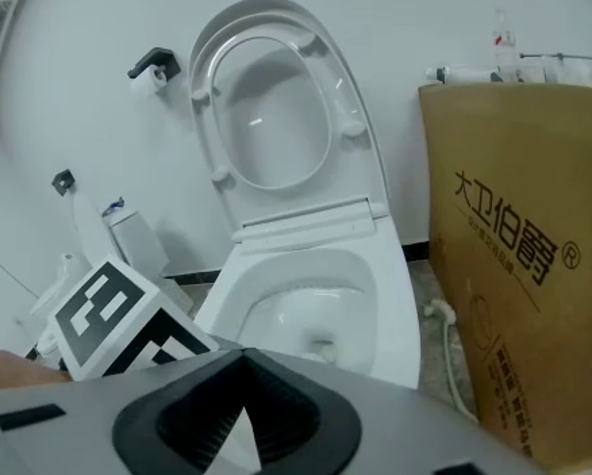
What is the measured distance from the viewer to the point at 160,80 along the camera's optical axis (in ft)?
1.725

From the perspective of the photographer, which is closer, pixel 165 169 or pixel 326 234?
pixel 326 234

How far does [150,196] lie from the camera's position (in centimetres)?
88.8

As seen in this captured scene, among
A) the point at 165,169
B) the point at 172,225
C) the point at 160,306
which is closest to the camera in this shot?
the point at 160,306

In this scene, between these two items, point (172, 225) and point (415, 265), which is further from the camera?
point (172, 225)

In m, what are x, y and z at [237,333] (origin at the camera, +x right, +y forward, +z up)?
(-0.111, 0.368, -0.193)

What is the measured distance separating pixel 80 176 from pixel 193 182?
0.960 m

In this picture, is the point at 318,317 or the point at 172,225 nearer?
the point at 318,317

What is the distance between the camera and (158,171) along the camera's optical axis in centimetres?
80.7

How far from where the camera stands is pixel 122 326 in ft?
0.224

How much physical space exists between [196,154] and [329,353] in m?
0.862

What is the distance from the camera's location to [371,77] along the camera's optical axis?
0.562 m

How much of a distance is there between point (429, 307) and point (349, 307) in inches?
15.85

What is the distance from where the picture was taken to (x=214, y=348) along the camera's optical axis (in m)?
0.115

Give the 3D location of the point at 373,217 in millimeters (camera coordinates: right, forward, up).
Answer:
(161, 429, 42)

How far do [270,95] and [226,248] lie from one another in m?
0.762

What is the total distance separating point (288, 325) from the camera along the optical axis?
19.14 inches

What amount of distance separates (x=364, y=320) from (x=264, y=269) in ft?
0.784

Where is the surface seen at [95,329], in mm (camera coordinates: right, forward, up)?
(-97, 64, -46)

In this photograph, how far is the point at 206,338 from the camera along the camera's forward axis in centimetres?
11.1

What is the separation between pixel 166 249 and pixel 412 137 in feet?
4.342

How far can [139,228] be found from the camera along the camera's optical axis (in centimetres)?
74.8

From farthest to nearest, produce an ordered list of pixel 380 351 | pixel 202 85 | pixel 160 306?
pixel 202 85
pixel 380 351
pixel 160 306
